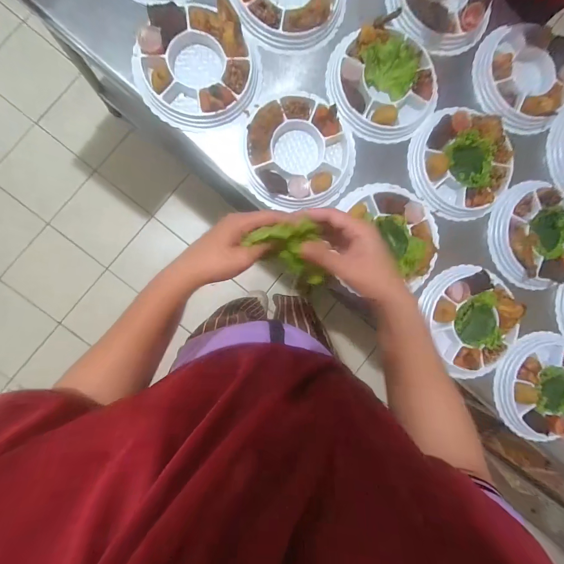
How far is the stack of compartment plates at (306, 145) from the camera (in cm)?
56.8
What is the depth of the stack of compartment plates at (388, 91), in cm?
57.8
